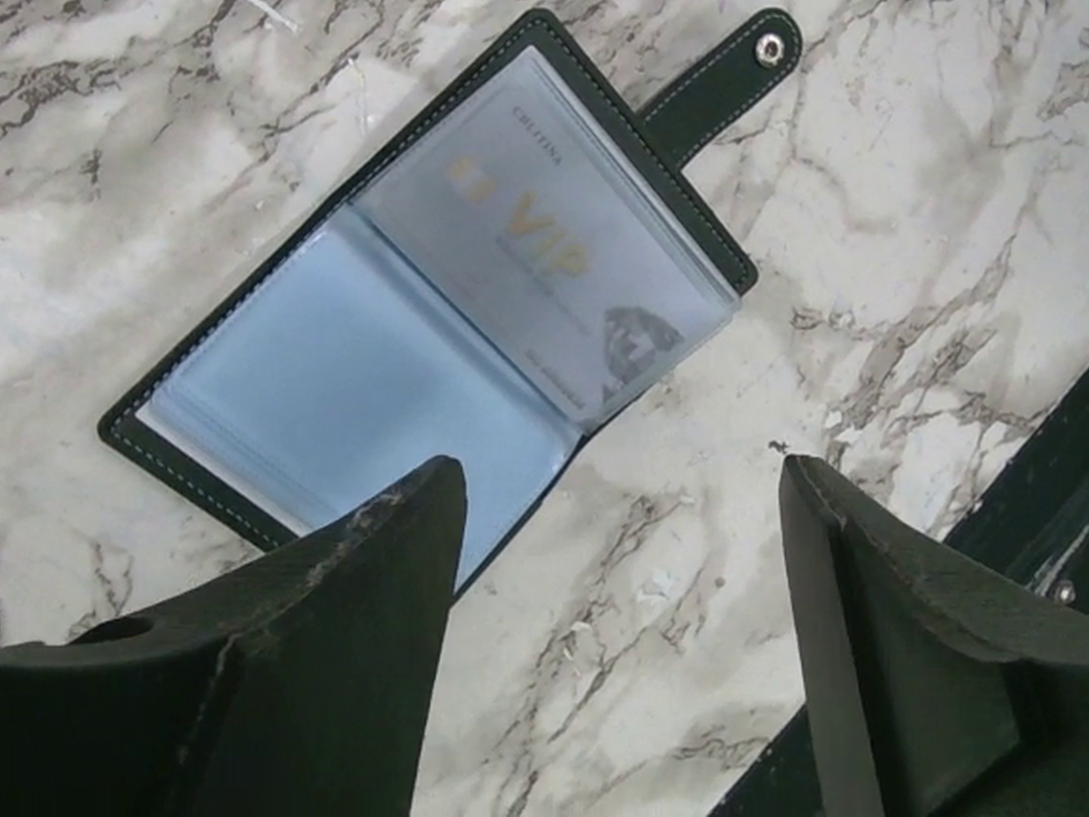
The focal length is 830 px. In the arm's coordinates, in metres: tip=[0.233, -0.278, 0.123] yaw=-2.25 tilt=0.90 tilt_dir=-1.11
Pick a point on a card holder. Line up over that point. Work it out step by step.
Card holder: pixel (505, 278)
Going straight down, the gripper lands at: (477, 412)
Error right in the picture: about 0.006 m
Error up in the picture: about 0.038 m
Picture right, in the arm's axes = (cos(yaw), sin(yaw)) = (cos(-2.25), sin(-2.25)) = (-0.628, -0.778)
Picture up, in the arm's axes = (-sin(yaw), cos(yaw)) = (0.778, -0.628)
Move = error right * picture right + error up * picture up = 0.006 * (-0.628, -0.778) + 0.038 * (0.778, -0.628) = (0.026, -0.029) m
New position = tip + move = (0.233, -0.278) + (0.026, -0.029) = (0.259, -0.307) m
Distance to move = sqrt(0.026^2 + (-0.029)^2) = 0.039 m
Lined up to begin with (within 0.02 m)? 0.039 >= 0.02, so no
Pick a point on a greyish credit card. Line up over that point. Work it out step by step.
Greyish credit card: pixel (514, 206)
Going straight down, the gripper lands at: (477, 412)
Error right in the picture: about 0.007 m
Error up in the picture: about 0.057 m
Picture right, in the arm's axes = (cos(yaw), sin(yaw)) = (cos(-2.25), sin(-2.25)) = (-0.628, -0.778)
Picture up, in the arm's axes = (-sin(yaw), cos(yaw)) = (0.778, -0.628)
Move = error right * picture right + error up * picture up = 0.007 * (-0.628, -0.778) + 0.057 * (0.778, -0.628) = (0.040, -0.041) m
New position = tip + move = (0.233, -0.278) + (0.040, -0.041) = (0.273, -0.319) m
Distance to move = sqrt(0.040^2 + (-0.041)^2) = 0.057 m
Lined up to begin with (within 0.02 m)? 0.057 >= 0.02, so no
